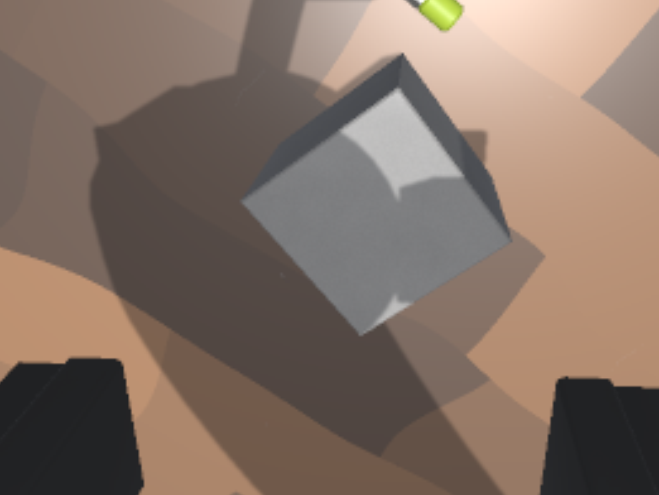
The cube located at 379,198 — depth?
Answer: 16.5 cm.
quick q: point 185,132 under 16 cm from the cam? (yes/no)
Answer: No.
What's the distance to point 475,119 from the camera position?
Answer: 20.4 cm.
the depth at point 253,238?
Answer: 23.5 cm.
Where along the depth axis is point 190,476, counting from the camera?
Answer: 29.2 cm.
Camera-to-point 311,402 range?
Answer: 26.6 cm.
